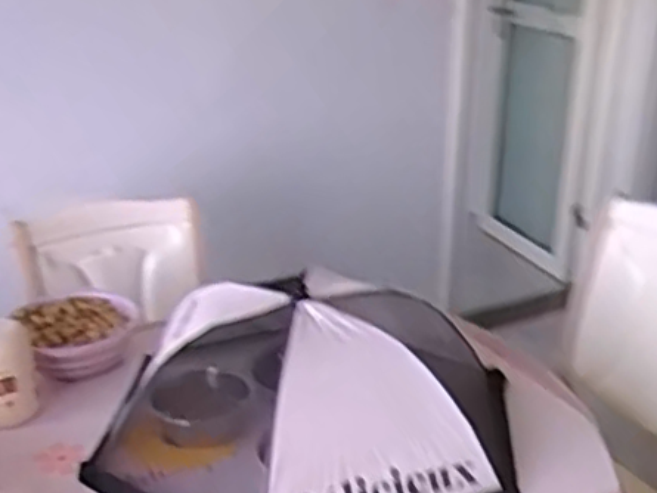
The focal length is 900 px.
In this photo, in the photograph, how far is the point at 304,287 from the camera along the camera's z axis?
1.265m

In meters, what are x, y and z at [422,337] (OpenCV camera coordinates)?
(0.141, 0.138, 1.372)

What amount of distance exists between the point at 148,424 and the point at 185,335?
168mm

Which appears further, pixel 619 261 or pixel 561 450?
pixel 619 261

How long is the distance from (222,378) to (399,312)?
0.919 ft

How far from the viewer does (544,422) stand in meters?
1.341

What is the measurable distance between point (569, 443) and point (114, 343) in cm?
70.8

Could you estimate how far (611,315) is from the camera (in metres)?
1.772

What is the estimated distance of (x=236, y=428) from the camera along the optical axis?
50.33 inches

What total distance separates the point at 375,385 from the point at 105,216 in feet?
2.582

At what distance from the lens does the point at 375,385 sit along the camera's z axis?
1.164m

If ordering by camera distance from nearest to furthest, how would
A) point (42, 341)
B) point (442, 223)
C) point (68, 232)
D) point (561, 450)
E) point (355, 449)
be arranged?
point (355, 449)
point (561, 450)
point (42, 341)
point (68, 232)
point (442, 223)

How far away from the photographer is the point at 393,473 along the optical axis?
113.9cm

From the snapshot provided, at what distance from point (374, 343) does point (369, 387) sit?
0.067 m

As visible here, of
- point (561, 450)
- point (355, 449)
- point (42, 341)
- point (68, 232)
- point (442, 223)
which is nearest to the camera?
point (355, 449)

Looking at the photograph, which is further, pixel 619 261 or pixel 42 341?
pixel 619 261

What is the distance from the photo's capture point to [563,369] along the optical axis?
73.45 inches

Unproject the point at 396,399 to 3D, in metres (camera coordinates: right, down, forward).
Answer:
(0.087, 0.197, 1.161)

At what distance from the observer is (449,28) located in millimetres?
2444

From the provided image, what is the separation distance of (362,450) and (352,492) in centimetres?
5.3

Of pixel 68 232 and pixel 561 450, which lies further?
pixel 68 232

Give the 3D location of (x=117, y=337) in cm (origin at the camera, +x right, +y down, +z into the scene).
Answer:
(-34.1, 14.6, 143.0)

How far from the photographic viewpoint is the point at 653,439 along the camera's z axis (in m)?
1.767
